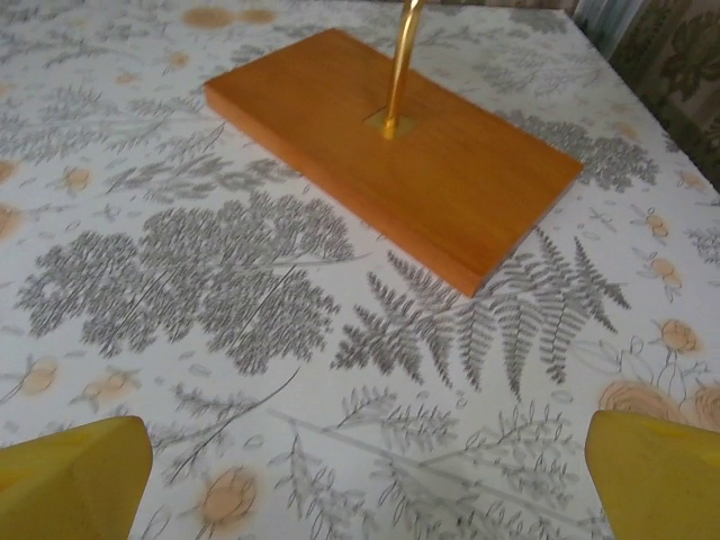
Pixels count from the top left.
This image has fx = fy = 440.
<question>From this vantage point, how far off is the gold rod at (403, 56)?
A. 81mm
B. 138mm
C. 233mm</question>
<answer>C. 233mm</answer>
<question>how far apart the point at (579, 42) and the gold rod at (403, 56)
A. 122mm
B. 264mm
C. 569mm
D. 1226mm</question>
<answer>B. 264mm</answer>
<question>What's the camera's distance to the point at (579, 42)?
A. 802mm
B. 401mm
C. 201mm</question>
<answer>B. 401mm</answer>
